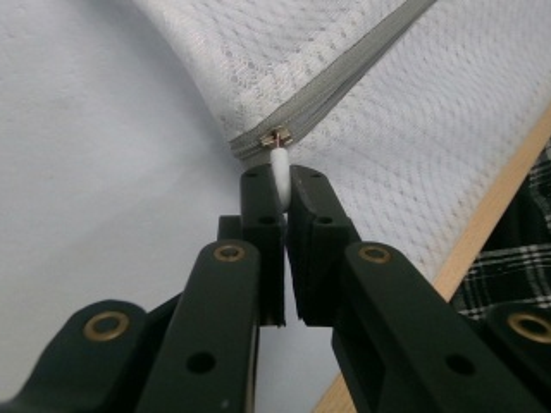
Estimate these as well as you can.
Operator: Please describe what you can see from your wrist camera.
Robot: My dark gripper fingers are closed around a small white pull tab on a zipper. The zipper is grey and runs along a white mesh fabric item lying on a white surface. A light wooden edge and some dark plaid fabric are visible on the right.
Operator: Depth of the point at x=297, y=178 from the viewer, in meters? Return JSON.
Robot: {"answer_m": 0.10}
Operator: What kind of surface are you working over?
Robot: A plain white tabletop
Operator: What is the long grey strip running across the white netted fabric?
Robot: It is a zipper.
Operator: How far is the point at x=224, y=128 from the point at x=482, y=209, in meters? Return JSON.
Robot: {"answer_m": 0.12}
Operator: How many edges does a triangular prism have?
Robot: Nine edges
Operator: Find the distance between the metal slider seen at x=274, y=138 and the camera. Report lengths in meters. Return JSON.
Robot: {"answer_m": 0.12}
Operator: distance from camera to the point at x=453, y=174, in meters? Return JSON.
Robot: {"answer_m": 0.17}
